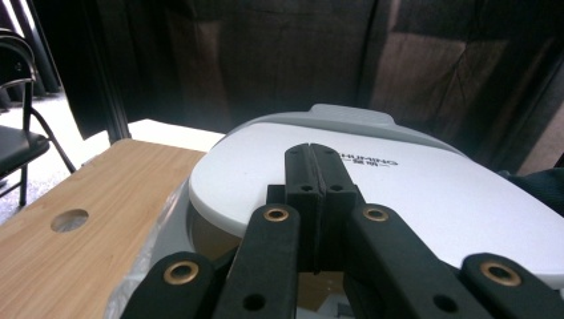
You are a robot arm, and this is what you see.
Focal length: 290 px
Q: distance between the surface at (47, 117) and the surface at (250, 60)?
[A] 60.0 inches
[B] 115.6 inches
A
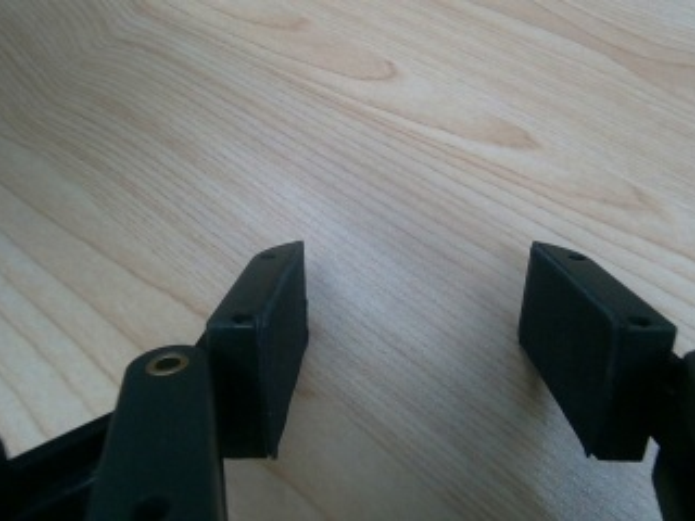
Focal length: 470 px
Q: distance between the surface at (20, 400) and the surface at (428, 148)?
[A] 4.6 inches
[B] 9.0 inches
A
